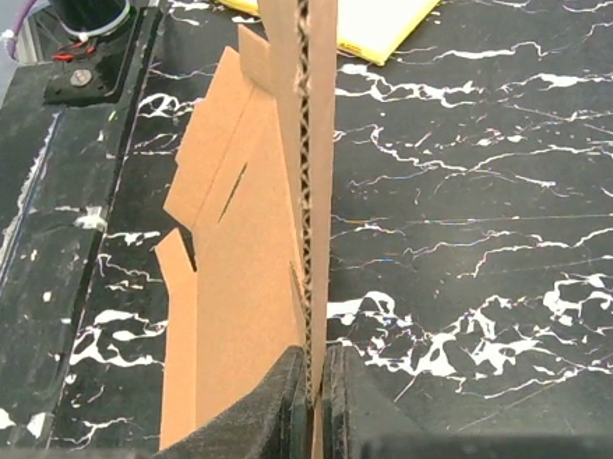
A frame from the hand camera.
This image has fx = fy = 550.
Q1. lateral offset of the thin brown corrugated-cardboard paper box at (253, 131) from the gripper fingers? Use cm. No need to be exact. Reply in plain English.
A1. Should be 4cm to the left.

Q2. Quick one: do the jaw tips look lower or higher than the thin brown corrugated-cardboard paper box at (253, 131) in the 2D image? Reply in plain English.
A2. In the 2D image, the jaw tips appear lower than the thin brown corrugated-cardboard paper box at (253, 131).

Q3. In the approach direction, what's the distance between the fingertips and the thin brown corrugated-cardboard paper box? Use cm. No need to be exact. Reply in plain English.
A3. The thin brown corrugated-cardboard paper box: 19cm.

